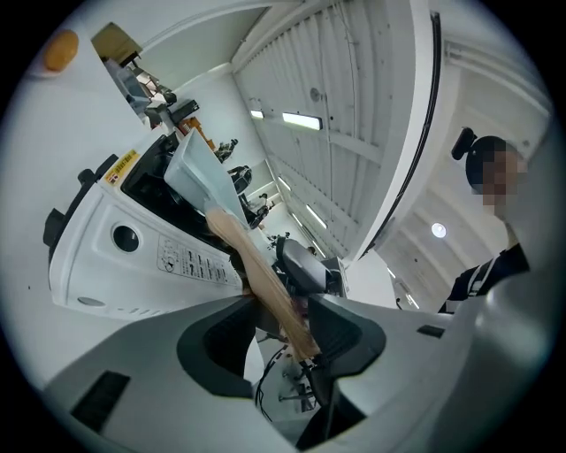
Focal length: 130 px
In this image, the depth of the point at 264,245 is roughly 525 centimeters.
Of the point at 260,204 and the point at 283,222, the shallower in depth is the point at 260,204.
Relative to the camera, the point at 382,125 sits at a depth of 115 centimeters.
